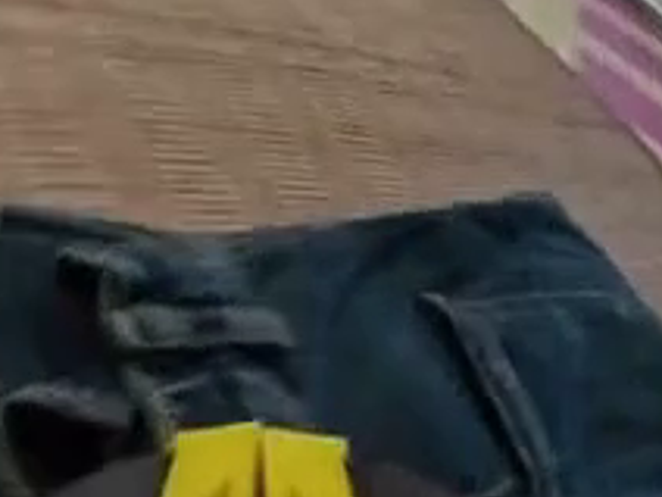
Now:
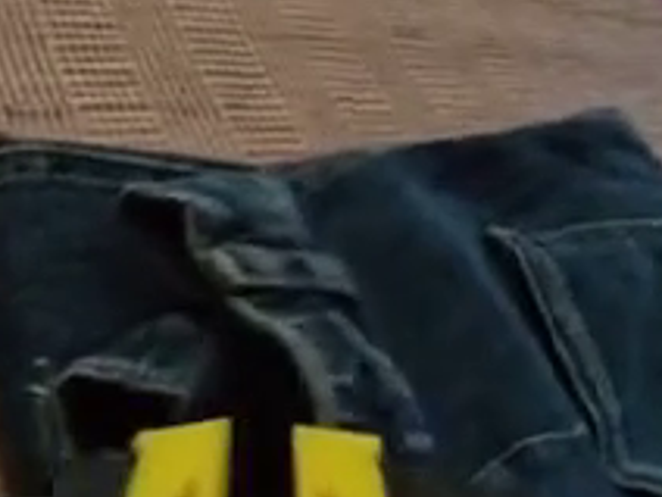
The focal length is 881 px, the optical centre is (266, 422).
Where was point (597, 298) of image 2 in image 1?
[531, 359]
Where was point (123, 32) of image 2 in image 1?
[78, 121]
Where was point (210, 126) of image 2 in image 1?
[161, 203]
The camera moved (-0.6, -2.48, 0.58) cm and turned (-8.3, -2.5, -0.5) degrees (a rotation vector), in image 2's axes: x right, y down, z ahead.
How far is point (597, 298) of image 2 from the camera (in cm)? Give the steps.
Same point in image 1: (531, 359)
Lens distortion: too large to triangulate
Estimated depth ≈ 33.0 cm
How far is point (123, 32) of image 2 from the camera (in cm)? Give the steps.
Same point in image 1: (78, 121)
Lens distortion: too large to triangulate
Estimated depth ≈ 36.6 cm
